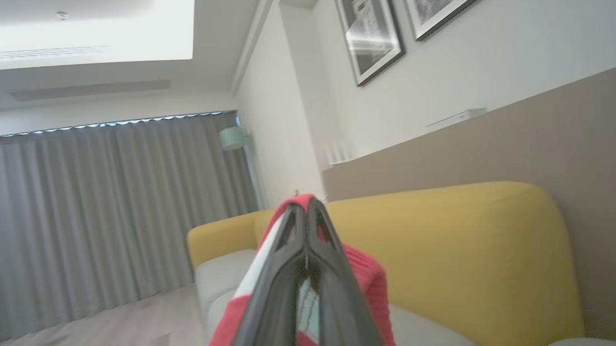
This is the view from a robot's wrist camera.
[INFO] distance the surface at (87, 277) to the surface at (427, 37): 3.7 m.
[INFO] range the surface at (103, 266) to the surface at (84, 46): 2.2 m.
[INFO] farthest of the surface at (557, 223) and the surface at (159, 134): The surface at (159, 134).
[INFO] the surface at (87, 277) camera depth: 2.7 m.
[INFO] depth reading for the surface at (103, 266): 2.8 m.
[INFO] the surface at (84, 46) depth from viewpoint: 2.1 m.
